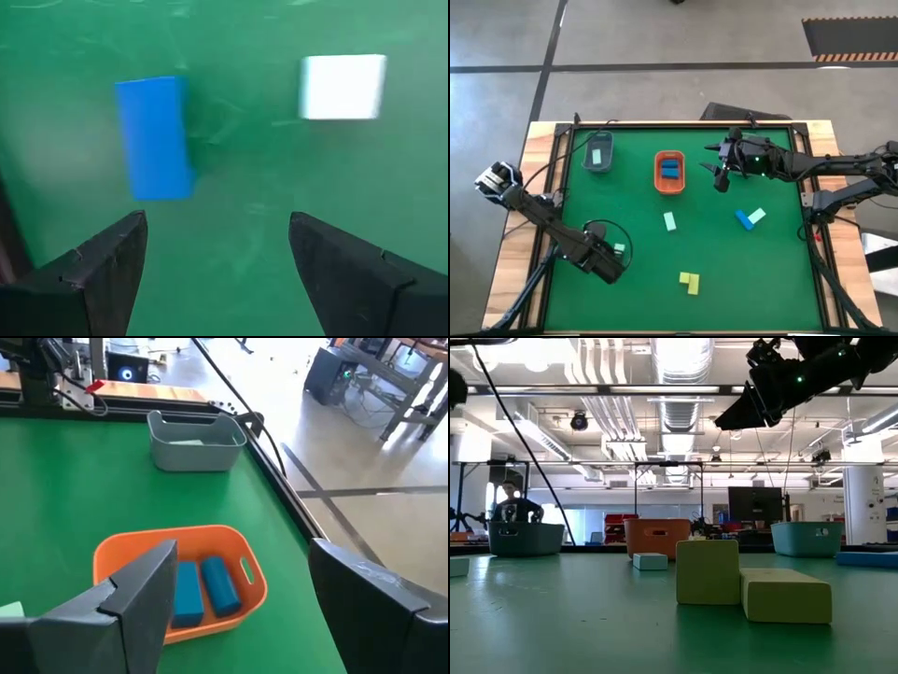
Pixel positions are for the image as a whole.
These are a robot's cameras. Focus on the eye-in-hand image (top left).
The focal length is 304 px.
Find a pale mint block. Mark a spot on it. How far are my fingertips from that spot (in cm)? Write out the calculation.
Where the fingertips would meet: at (220, 224), depth ~ 11.0 cm
Pale mint block: at (343, 88), depth ~ 13.9 cm
Forward = object depth - fingertip depth = 13.9 - 11.0 = 2.9 cm
Right of the fingertips ~ 6.0 cm
Down from the fingertips ~ -5.7 cm
Total distance = sqrt(forward**2 + right**2 + down**2) = sqrt(2.9**2 + 6.0**2 + (-5.7)**2) = 8.8 cm
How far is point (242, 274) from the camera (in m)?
0.191
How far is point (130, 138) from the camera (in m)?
0.146
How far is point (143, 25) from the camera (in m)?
0.159
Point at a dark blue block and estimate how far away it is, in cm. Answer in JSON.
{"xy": [155, 138], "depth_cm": 14.4}
